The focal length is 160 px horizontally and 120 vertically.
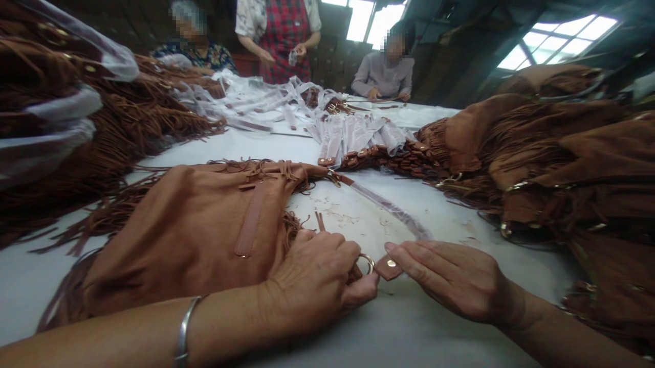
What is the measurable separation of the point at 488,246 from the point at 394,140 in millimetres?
331

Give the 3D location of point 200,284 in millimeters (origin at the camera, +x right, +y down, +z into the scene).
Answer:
(-128, 143, 174)

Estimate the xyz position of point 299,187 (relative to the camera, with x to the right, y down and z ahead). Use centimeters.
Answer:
(-4.5, 0.8, 35.0)

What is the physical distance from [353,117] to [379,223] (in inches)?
20.13

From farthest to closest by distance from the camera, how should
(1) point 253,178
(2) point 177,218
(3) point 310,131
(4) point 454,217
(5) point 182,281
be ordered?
(3) point 310,131 > (4) point 454,217 > (1) point 253,178 > (2) point 177,218 > (5) point 182,281

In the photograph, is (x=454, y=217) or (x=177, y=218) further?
(x=454, y=217)

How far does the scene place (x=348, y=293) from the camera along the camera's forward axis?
0.490 ft

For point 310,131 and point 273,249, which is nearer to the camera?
point 273,249

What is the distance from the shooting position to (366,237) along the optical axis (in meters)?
0.28

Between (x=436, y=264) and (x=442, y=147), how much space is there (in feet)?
1.43

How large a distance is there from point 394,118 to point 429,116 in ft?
0.83

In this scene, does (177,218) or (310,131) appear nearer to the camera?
(177,218)

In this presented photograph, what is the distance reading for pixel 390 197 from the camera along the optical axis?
375 millimetres

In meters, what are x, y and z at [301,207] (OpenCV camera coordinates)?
(-0.036, 0.060, 0.315)

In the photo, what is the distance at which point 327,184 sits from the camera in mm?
386

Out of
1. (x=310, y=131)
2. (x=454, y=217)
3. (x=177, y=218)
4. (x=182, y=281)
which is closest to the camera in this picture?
(x=182, y=281)

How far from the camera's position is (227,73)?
0.87m

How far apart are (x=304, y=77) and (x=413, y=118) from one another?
1.04 meters

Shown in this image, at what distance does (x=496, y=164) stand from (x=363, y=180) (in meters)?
0.29

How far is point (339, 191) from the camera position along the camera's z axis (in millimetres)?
373

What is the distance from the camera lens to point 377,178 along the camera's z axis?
439mm

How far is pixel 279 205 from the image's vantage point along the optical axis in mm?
265

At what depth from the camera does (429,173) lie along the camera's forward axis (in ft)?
1.45
